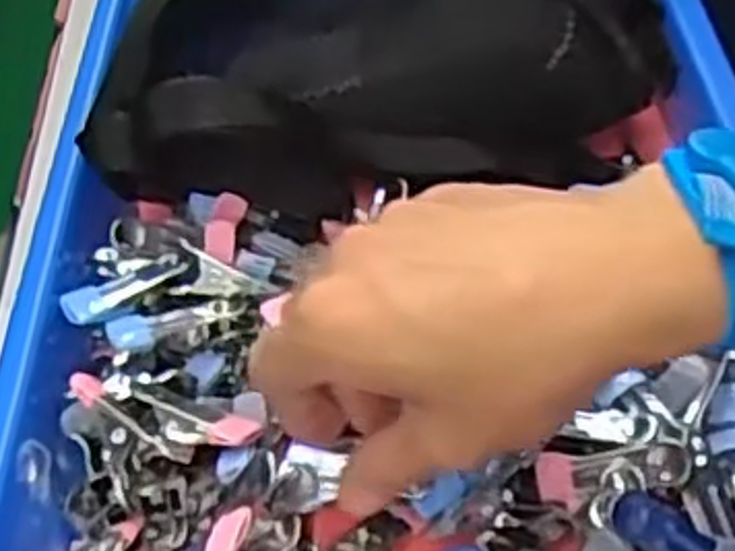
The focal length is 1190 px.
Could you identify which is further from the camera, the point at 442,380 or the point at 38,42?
the point at 38,42

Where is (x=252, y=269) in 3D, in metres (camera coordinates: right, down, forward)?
(-0.047, -0.003, 0.483)

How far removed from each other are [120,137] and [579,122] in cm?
19.9

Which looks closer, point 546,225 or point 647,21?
point 546,225

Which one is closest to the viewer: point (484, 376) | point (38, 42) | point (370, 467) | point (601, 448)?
point (484, 376)

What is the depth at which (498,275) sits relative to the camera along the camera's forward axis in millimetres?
319

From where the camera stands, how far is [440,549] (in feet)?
1.367

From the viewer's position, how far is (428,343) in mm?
320

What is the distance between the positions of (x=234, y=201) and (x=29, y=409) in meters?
0.134

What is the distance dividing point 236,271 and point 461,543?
0.138m

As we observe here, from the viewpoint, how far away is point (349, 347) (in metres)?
0.330

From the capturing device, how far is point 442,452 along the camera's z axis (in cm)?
34.5

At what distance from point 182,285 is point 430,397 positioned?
169 mm

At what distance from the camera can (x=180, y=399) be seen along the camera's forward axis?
44.1cm

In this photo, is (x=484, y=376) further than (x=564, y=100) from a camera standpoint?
No

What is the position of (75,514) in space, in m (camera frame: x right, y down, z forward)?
(-0.104, 0.085, 0.425)

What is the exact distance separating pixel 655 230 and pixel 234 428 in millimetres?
179

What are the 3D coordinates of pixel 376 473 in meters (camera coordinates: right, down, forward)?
(0.003, 0.061, 0.374)

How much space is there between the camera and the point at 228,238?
0.499 m

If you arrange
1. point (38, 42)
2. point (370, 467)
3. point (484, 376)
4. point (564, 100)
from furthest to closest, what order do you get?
1. point (38, 42)
2. point (564, 100)
3. point (370, 467)
4. point (484, 376)

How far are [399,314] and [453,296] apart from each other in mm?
15

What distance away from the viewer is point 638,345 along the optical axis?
0.314 meters

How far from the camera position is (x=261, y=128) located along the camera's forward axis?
0.461m
